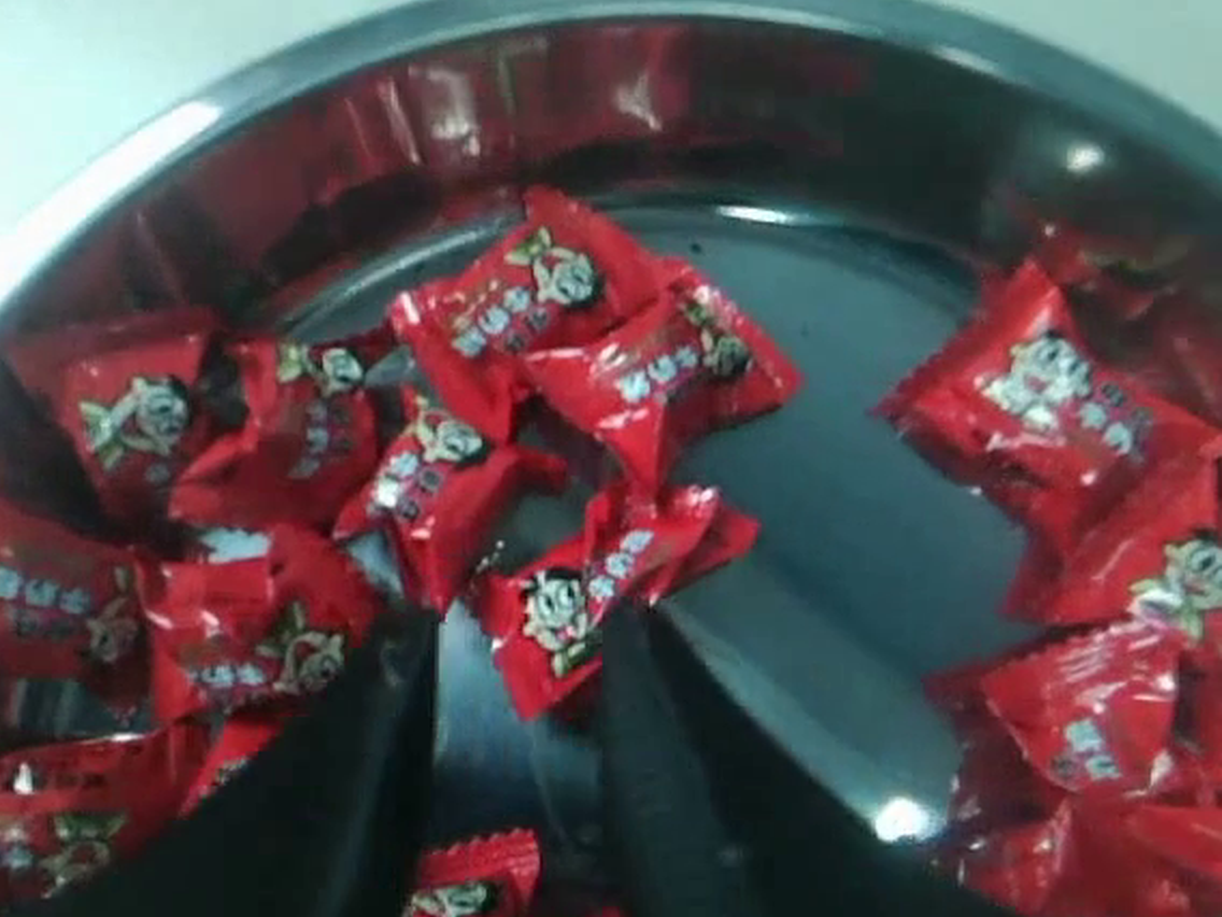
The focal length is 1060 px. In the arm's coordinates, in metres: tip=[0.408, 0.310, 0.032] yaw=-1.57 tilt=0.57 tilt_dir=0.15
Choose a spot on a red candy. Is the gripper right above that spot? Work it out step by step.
Red candy: at (569, 274)
Where the gripper would land: (541, 670)
Gap right in the picture ≈ 0.004 m
Gap up in the picture ≈ 0.060 m
Picture right, in the arm's axes = (cos(yaw), sin(yaw)) = (cos(-1.57), sin(-1.57)) = (0.001, -1.000)
Picture up, in the arm's axes = (-sin(yaw), cos(yaw)) = (1.000, 0.001)
Move = gap right · picture right + gap up · picture up = 0.004 · (0.001, -1.000) + 0.060 · (1.000, 0.001) = (0.060, -0.004) m
Goal = tip + move = (0.408, 0.310) + (0.060, -0.004) = (0.468, 0.306) m
Distance to move = √(0.060² + (-0.004)²) = 0.060 m
Lined up (within 0.02 m)? 0.060 ≥ 0.02, so no
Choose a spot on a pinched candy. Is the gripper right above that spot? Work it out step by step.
Pinched candy: at (474, 887)
Where the gripper would land: (541, 670)
Gap right in the picture ≈ -0.008 m
Gap up in the picture ≈ -0.027 m
Picture right, in the arm's axes = (cos(yaw), sin(yaw)) = (cos(-1.57), sin(-1.57)) = (0.001, -1.000)
Picture up, in the arm's axes = (-sin(yaw), cos(yaw)) = (1.000, 0.001)
Move = gap right · picture right + gap up · picture up = -0.008 · (0.001, -1.000) + (-0.027) · (1.000, 0.001) = (-0.027, 0.008) m
Goal = tip + move = (0.408, 0.310) + (-0.027, 0.008) = (0.381, 0.318) m
Distance to move = √((-0.027)² + 0.008²) = 0.028 m
Lined up (within 0.02 m)? 0.028 ≥ 0.02, so no
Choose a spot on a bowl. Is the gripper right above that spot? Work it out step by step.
Bowl: at (842, 149)
Where the gripper would land: (541, 670)
Gap right in the picture ≈ 0.047 m
Gap up in the picture ≈ 0.081 m
Picture right, in the arm's axes = (cos(yaw), sin(yaw)) = (cos(-1.57), sin(-1.57)) = (0.001, -1.000)
Picture up, in the arm's axes = (-sin(yaw), cos(yaw)) = (1.000, 0.001)
Move = gap right · picture right + gap up · picture up = 0.047 · (0.001, -1.000) + 0.081 · (1.000, 0.001) = (0.081, -0.047) m
Goal = tip + move = (0.408, 0.310) + (0.081, -0.047) = (0.489, 0.263) m
Distance to move = √(0.081² + (-0.047)²) = 0.094 m
Lined up (within 0.02 m)? 0.094 ≥ 0.02, so no
